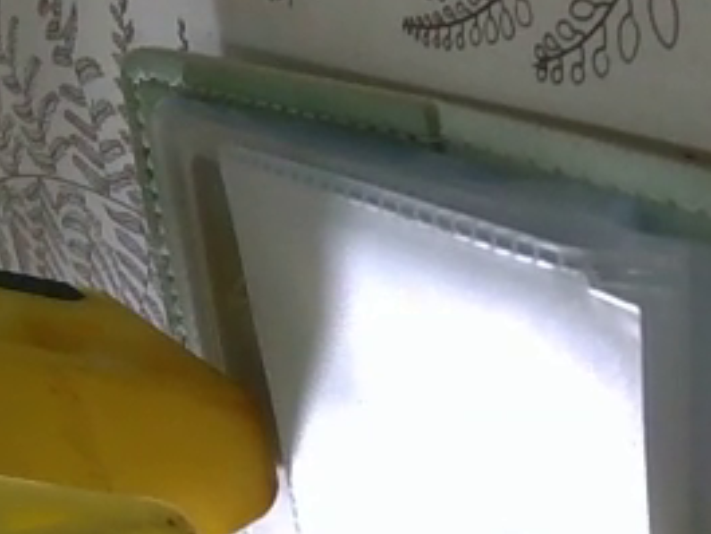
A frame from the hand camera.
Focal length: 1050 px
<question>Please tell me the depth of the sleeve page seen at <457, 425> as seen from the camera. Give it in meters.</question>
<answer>0.108 meters.</answer>
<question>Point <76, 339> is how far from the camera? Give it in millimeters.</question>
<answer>136 millimeters.</answer>
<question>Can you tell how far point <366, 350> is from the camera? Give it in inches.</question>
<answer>4.7 inches.</answer>
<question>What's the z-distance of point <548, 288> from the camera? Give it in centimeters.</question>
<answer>9.0 centimeters.</answer>
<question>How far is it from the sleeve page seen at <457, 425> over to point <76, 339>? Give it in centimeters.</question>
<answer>5.3 centimeters.</answer>
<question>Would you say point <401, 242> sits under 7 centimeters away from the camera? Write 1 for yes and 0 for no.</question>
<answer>0</answer>
